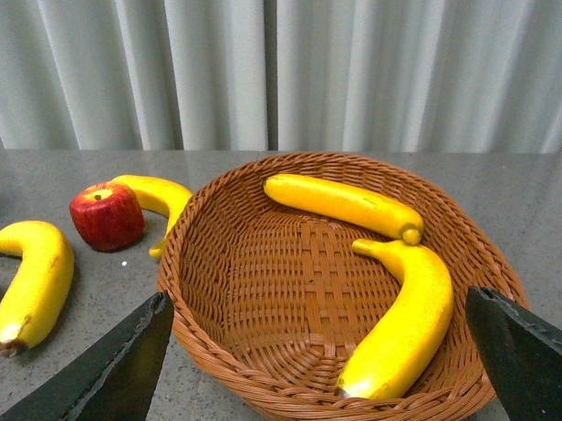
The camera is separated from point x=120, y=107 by 66.0cm.
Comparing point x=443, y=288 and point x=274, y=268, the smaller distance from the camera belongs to point x=443, y=288.
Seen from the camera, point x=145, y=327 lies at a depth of 8.2cm.
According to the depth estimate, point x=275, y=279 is 33.1cm from the camera.
